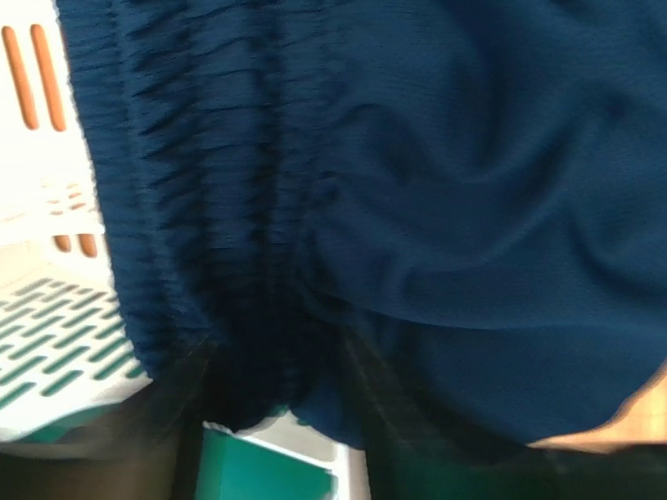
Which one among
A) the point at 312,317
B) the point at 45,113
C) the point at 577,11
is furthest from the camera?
the point at 45,113

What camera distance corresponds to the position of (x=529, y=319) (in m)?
0.15

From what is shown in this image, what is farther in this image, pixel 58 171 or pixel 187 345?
pixel 58 171

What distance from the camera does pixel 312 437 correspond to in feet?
0.68

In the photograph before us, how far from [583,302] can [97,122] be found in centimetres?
13.5

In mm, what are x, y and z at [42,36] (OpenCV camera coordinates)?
(-157, -115, 275)

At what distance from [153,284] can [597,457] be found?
0.390ft

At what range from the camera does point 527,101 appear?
11.7 cm

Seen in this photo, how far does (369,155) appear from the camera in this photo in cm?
13.1

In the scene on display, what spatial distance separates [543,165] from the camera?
5.16 inches

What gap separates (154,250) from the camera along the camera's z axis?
0.13m

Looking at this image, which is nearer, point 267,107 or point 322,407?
point 267,107

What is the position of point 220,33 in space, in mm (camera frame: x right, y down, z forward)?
(-25, -48, 118)

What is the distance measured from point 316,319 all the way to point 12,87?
26.3 cm

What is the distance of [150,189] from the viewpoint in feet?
0.41

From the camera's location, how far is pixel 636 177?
13.4cm

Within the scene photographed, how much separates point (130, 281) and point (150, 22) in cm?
6.3

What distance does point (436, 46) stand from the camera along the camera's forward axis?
0.382ft

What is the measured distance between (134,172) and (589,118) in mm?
103

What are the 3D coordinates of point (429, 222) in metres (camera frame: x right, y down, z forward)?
(0.024, -0.007, 0.140)

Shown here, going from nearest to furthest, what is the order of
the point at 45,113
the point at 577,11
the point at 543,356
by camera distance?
the point at 577,11
the point at 543,356
the point at 45,113

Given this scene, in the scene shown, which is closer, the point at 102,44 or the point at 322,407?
the point at 102,44
